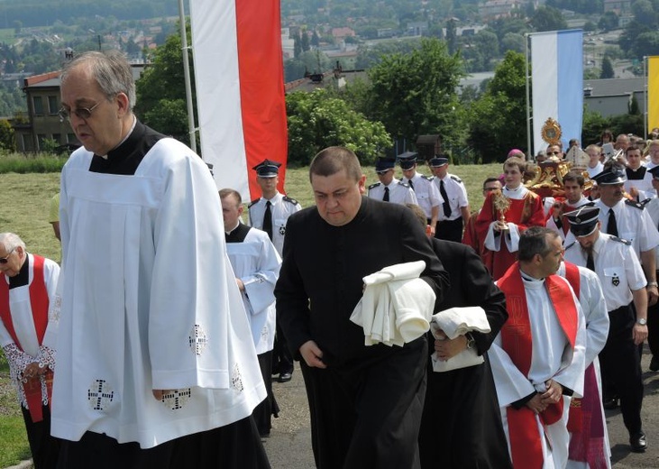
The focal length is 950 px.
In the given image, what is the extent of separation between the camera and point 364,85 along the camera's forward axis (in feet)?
243

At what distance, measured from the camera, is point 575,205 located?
33.5 ft

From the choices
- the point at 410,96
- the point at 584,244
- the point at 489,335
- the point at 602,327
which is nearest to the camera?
the point at 489,335

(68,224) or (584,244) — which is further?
(584,244)

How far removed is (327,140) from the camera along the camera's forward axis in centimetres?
4575

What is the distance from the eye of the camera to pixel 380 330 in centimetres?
423

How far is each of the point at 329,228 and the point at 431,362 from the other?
1083 millimetres

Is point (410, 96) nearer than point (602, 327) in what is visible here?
No

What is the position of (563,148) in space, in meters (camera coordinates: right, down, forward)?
(4.61, -1.69, 18.72)

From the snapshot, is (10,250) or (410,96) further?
(410,96)

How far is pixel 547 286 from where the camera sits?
5.90 metres

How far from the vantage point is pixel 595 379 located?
639 centimetres

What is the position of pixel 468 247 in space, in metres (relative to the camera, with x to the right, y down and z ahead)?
(0.76, 0.07, 5.24)

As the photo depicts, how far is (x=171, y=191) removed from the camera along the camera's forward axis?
3684mm

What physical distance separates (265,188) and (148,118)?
6497 centimetres

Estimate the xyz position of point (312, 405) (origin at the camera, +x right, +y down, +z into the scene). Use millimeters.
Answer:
(-87, 865, 4820)

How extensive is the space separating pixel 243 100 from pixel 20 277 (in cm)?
368

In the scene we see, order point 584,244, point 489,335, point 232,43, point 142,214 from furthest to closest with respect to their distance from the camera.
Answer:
point 232,43
point 584,244
point 489,335
point 142,214

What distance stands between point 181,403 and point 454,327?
1.71 m

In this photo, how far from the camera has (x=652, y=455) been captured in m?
7.16

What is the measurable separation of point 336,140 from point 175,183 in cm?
4266

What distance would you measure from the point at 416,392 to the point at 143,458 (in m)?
1.43

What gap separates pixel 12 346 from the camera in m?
6.39
